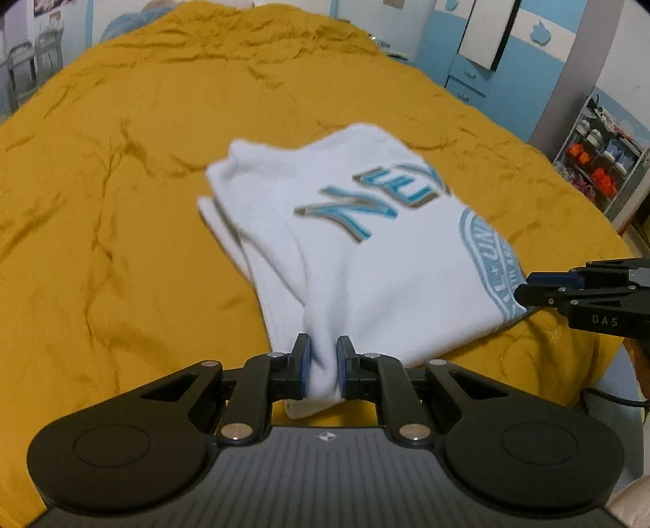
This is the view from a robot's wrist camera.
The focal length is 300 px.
> Is the gap between the camera and the surface at <241, 96> smaller than 360 millimetres? Return a boolean.
false
> What's the length of the vector from the mustard bedspread located at <122, 203> to the surface at <230, 285>? A rough figure will do.
approximately 176 millimetres
> i need the depth for the mustard bedspread located at <122, 203>
A rough figure will do.
approximately 264 millimetres
> Is the surface at <373, 88> farther from the camera than the surface at <399, 40>, or is it the other way around?
the surface at <399, 40>
> Depth comparison between the surface at <455, 92> and the surface at <384, 199>: which is farther?
the surface at <455, 92>
> Tell me the distance between the camera and the surface at <230, 285>. A rough figure will do.
approximately 214 millimetres
> depth of the surface at <210, 262>
A rough figure will do.
approximately 228 millimetres
